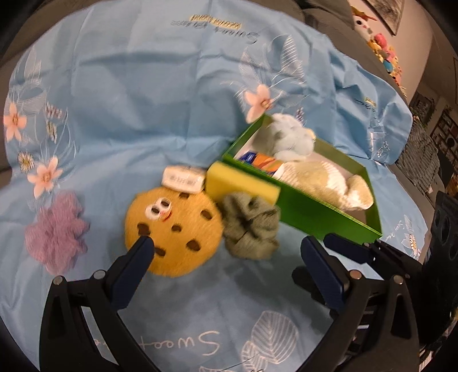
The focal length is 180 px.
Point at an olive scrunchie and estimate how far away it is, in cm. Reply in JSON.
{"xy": [250, 226], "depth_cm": 19.0}
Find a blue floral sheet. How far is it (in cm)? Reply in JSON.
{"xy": [129, 94], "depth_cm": 25.2}
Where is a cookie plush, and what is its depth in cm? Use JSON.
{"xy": [173, 226], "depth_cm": 20.1}
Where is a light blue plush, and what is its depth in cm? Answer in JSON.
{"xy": [289, 137], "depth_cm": 29.8}
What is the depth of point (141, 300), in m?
0.147
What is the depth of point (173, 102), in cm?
28.6
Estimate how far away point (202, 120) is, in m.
0.328
